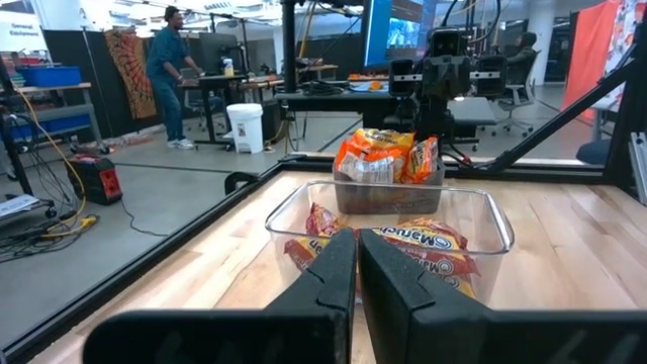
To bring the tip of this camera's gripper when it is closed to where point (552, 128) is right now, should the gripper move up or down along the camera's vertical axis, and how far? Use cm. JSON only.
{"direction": "up", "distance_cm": 12.8}

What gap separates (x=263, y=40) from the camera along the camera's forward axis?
4979mm

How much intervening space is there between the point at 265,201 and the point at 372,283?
1.927 feet

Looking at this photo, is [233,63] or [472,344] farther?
[233,63]

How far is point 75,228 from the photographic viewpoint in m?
2.52

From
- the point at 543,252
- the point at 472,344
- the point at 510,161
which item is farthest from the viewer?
the point at 510,161

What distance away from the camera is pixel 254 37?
4909mm

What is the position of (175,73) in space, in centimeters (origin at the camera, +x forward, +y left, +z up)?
(414.9, 192.7, 142.7)

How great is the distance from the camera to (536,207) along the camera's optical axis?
1.850 ft

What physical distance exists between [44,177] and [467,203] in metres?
4.01

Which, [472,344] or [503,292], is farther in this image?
[503,292]

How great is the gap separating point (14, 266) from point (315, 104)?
2287 mm

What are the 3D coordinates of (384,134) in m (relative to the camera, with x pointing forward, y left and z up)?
(0.579, -0.103, 0.089)

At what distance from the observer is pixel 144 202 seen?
115.43 inches

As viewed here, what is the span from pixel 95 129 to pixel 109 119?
374mm

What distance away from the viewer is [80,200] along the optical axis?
2953 millimetres

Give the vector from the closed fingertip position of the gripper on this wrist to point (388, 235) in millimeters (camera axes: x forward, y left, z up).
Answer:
(238, -56, -34)

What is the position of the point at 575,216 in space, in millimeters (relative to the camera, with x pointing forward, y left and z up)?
(525, -404, -51)

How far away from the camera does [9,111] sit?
248.8 centimetres

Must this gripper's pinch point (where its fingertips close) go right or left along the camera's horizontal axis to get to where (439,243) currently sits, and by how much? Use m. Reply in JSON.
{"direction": "right", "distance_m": 0.105}

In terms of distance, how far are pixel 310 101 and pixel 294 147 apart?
2.95m

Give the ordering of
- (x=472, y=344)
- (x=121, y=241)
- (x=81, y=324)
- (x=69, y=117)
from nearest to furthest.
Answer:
1. (x=472, y=344)
2. (x=81, y=324)
3. (x=121, y=241)
4. (x=69, y=117)

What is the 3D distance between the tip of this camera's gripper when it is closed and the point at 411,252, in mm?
236

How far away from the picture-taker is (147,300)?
1.284 feet

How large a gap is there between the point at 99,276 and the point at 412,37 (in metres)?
2.10

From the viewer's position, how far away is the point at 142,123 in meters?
5.32

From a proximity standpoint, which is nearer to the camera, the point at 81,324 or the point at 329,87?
the point at 81,324
